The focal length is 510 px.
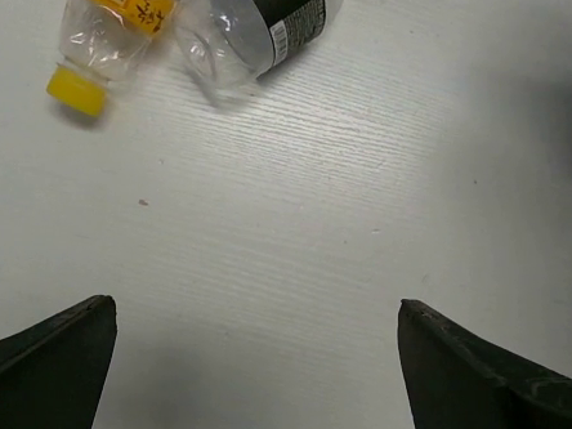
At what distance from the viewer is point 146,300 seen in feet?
1.09

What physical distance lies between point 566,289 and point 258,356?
0.23 m

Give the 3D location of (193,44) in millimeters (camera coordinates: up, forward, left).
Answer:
(97, 294, 53)

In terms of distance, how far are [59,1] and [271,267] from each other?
219 mm

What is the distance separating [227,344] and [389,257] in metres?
0.13

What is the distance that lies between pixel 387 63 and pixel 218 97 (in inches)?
4.57

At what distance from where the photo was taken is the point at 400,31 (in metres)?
0.35

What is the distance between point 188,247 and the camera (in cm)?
33.6

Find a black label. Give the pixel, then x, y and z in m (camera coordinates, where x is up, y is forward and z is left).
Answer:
[263, 3], at (0.114, 0.281, 0.012)

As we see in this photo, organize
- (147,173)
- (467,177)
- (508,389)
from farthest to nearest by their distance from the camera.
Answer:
(467,177) → (147,173) → (508,389)

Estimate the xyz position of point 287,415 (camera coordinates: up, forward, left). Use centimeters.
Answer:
(-14.0, 34.2, -0.1)

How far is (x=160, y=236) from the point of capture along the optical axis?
0.33 meters

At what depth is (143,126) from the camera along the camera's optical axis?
0.33 meters

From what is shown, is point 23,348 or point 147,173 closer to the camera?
point 23,348

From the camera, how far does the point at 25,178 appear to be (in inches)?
12.80

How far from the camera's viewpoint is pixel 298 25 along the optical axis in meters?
0.30

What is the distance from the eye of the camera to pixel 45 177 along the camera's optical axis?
0.33 metres

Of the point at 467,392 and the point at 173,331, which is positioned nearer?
the point at 467,392
